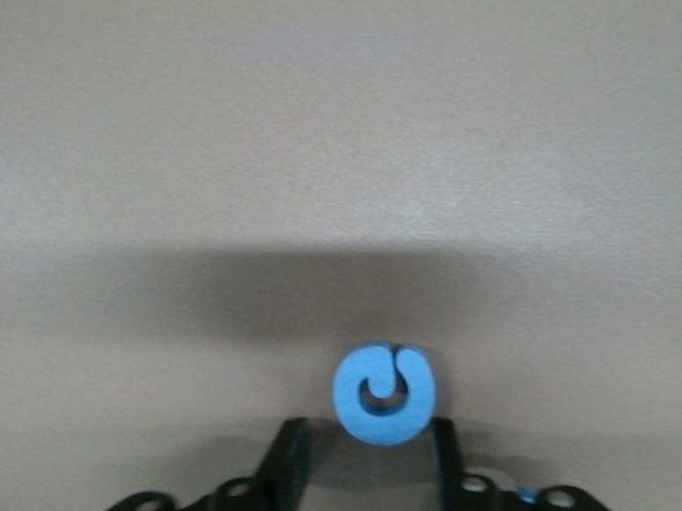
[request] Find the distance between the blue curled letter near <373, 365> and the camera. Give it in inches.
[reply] 5.7 in
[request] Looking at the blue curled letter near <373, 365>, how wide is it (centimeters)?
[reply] 3.0 cm
